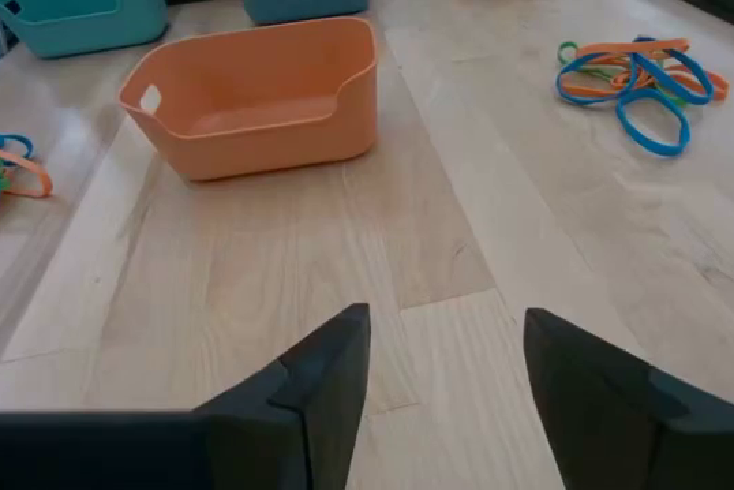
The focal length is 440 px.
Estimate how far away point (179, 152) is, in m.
0.26
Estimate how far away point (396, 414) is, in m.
0.17
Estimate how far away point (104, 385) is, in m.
0.19
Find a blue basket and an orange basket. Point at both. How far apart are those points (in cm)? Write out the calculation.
Blue basket: at (63, 26), depth ≈ 44.7 cm
Orange basket: at (248, 101), depth ≈ 33.9 cm
Difference across the image ≈ 25.6 cm
Depth difference = 44.7 - 33.9 = 10.8 cm
Total distance = √(difference across the image² + depth difference²) = √(25.6² + 10.8²) = 27.8 cm
